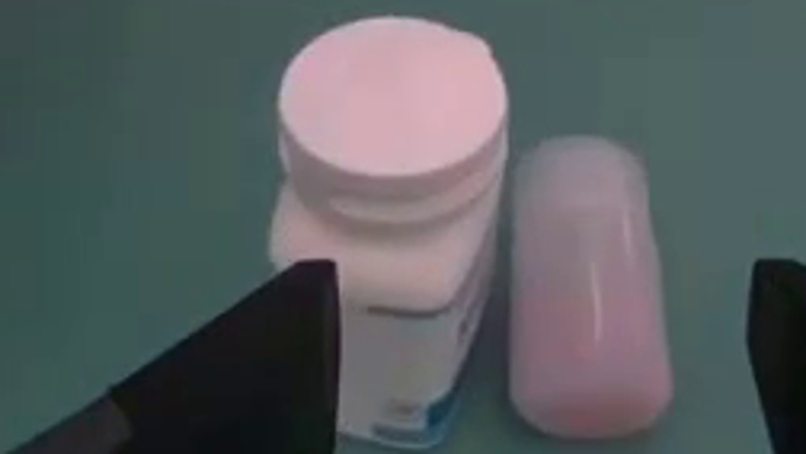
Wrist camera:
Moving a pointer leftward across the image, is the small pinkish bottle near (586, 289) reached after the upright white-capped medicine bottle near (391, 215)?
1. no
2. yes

1

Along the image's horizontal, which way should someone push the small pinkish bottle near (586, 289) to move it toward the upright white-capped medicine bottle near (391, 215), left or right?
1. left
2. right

1

